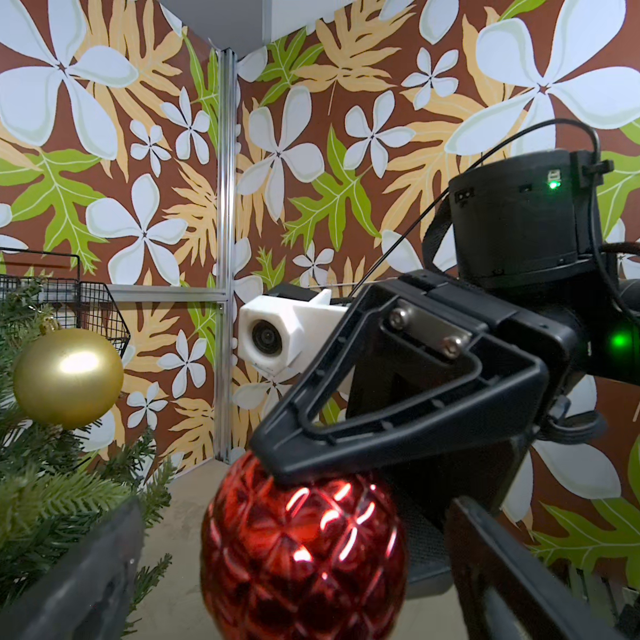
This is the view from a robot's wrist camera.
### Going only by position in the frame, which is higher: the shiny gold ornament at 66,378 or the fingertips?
The shiny gold ornament at 66,378

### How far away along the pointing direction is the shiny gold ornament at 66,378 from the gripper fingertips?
Approximately 0.104 m

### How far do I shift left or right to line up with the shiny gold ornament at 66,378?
Left: 0.130 m

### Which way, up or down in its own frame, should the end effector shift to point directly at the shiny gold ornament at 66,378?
Down

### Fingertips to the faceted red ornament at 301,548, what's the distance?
Approximately 0.016 m

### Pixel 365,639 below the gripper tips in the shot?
Yes

